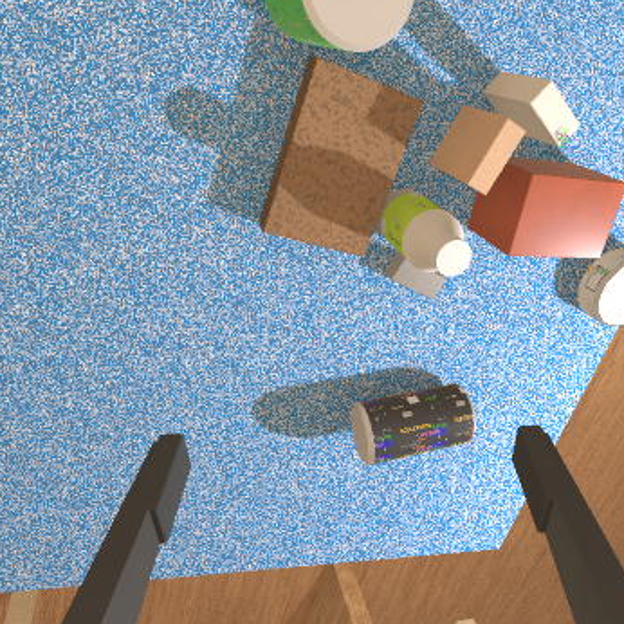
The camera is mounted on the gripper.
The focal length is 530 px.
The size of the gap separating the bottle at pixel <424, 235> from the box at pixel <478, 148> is 0.03 meters.
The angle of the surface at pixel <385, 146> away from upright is 90 degrees.
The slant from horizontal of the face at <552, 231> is 0 degrees.
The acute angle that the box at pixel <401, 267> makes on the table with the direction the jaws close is 33 degrees.
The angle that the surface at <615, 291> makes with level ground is 1 degree.
